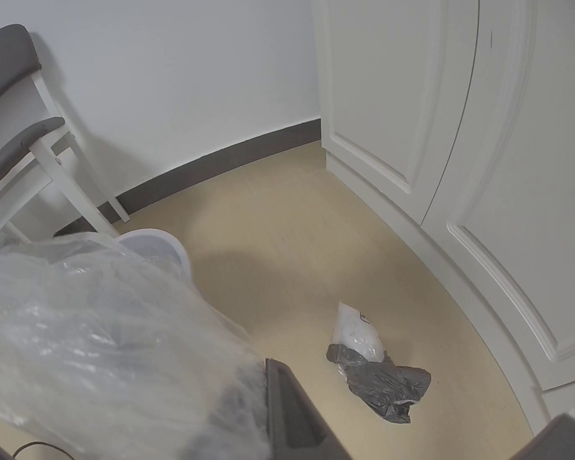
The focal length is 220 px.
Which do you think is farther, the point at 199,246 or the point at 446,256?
the point at 199,246

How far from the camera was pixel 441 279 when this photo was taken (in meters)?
0.41

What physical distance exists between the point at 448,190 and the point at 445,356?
0.30 m

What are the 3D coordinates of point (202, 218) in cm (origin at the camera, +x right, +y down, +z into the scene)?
(-26.2, -4.0, 63.6)

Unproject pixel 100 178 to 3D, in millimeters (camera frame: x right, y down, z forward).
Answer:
(-600, -185, 539)

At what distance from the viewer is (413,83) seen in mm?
300

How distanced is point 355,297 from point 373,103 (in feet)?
1.31

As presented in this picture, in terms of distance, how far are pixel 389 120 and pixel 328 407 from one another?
532mm

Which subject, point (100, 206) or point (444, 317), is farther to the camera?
point (100, 206)

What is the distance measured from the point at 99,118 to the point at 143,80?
6.98 inches

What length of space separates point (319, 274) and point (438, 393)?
33.5cm

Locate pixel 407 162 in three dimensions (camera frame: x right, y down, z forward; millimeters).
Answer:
(235, -135, 394)

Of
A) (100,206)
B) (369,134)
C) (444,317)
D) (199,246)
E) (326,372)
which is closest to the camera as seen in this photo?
(326,372)

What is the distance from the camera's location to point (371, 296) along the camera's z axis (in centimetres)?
42.1

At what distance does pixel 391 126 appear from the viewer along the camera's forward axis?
0.39m

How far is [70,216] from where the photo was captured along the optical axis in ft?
1.88

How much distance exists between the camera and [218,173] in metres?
0.80

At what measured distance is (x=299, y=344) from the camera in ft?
1.20

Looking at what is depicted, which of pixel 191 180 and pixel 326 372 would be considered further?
pixel 191 180

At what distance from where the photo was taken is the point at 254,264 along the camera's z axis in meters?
0.50

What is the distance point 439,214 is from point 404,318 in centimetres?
20.9

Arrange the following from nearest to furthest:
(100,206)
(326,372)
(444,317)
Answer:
(326,372) < (444,317) < (100,206)

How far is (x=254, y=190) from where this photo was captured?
700mm
